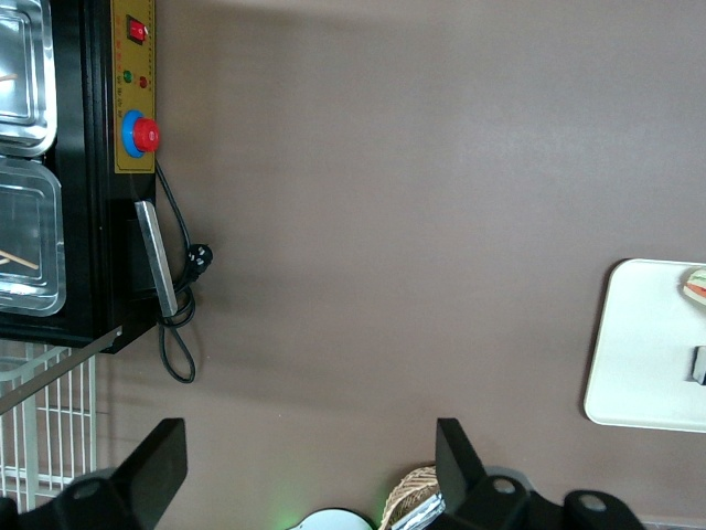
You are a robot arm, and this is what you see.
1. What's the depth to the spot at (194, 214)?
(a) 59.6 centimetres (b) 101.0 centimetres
a
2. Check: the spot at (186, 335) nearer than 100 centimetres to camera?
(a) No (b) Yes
b
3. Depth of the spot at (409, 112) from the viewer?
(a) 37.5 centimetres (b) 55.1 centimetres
b
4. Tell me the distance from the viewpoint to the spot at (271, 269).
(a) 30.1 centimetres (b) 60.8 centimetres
b
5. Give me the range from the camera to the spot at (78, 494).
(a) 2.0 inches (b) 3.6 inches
b
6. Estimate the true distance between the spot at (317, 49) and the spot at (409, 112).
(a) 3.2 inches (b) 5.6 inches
b
